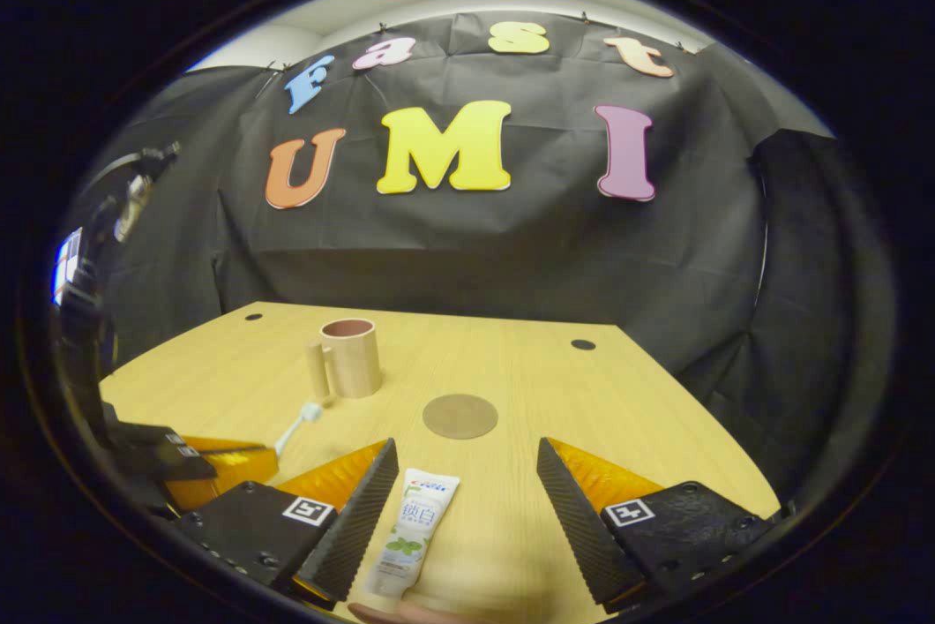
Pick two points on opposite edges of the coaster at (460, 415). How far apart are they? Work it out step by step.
True size ≈ 9.3 cm
Edge pixels: (423, 417), (497, 417)
Size in the image = 497 - 423 = 74 px
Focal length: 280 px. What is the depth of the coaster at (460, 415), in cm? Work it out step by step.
Distance = focal length × true size / size in the image = 280 × 9.3 / 74 = 35.2 cm
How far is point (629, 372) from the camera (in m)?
0.45
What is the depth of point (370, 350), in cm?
36.4
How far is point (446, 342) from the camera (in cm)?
56.1
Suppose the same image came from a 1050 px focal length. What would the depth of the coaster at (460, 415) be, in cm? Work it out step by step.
Distance = focal length × true size / size in the image = 1050 × 9.3 / 74 = 132.0 cm
